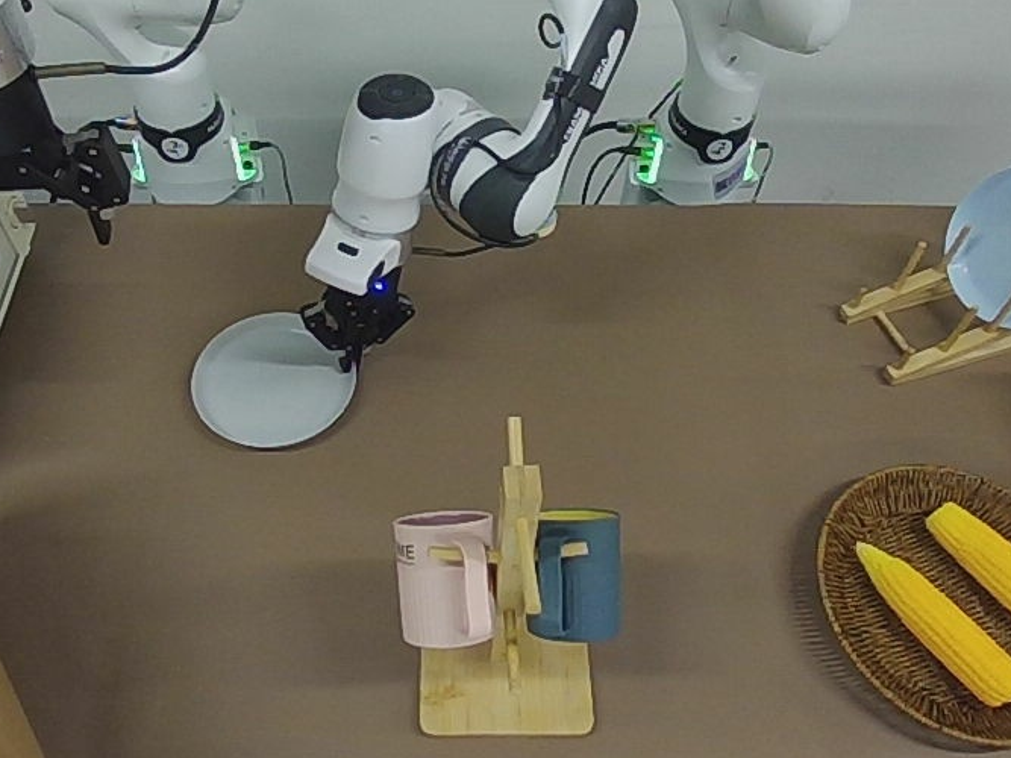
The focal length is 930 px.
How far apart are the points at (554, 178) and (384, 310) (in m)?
0.26
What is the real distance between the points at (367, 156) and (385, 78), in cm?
7.6
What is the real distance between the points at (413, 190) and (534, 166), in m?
0.12
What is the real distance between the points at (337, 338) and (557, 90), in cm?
37.1
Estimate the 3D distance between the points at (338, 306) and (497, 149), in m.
0.25
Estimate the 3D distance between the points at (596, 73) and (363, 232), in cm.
26.4
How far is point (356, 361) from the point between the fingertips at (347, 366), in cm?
2.1
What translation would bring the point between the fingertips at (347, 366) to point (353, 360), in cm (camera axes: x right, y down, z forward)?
0.9, -0.7, -1.9
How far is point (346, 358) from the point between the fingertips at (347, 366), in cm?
2.3
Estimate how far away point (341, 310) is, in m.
1.00
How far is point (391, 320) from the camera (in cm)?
105.0
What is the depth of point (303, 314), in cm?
100.6
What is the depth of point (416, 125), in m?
0.83
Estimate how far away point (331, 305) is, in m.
0.99
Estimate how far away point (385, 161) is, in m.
0.84
